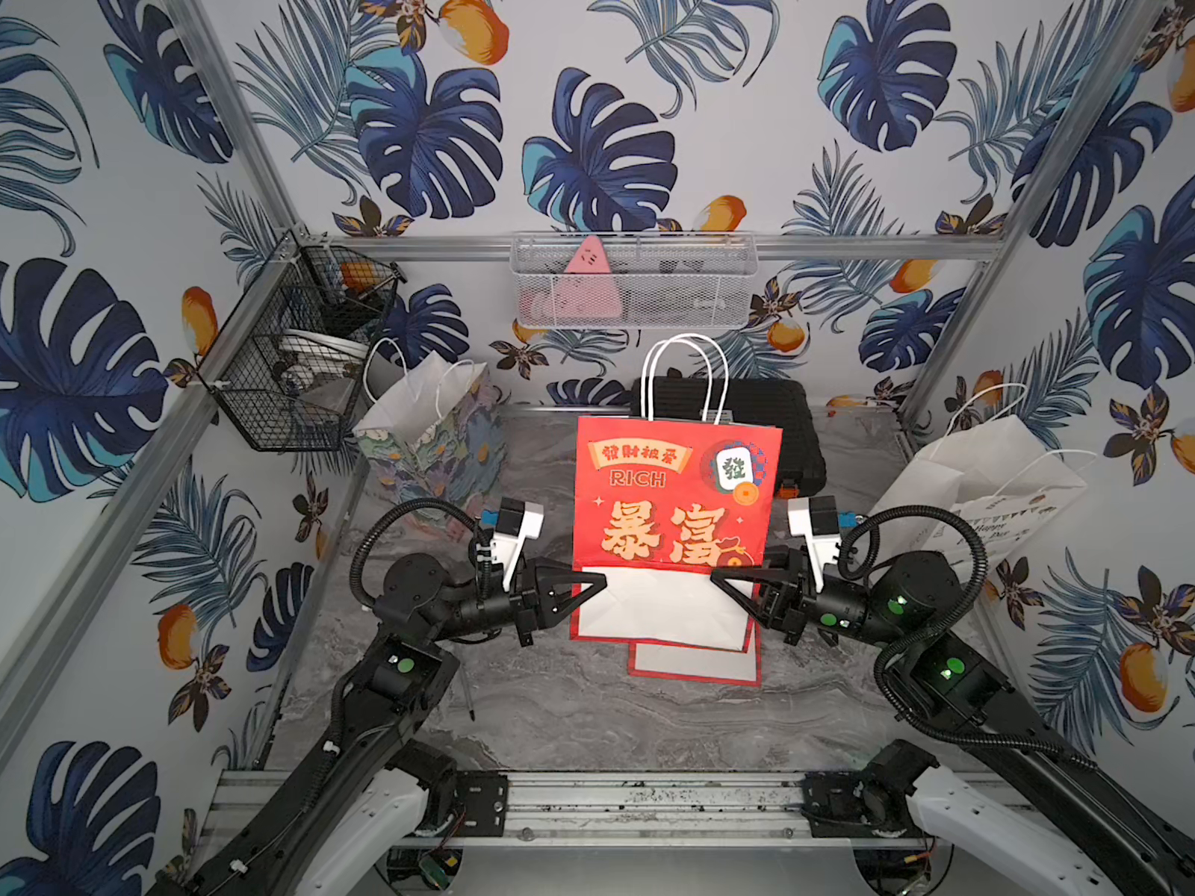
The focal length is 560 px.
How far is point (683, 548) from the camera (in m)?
0.615
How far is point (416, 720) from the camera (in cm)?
55.2
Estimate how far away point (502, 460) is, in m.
1.108
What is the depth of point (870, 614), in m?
0.559
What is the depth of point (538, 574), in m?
0.592
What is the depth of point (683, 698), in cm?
85.9
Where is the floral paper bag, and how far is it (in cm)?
(437, 422), 85.7 cm
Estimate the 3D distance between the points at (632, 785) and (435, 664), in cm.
39.2
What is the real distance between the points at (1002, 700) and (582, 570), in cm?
41.6
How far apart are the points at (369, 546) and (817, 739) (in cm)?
69.6
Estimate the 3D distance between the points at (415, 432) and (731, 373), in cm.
68.5
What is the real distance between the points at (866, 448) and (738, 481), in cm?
72.6
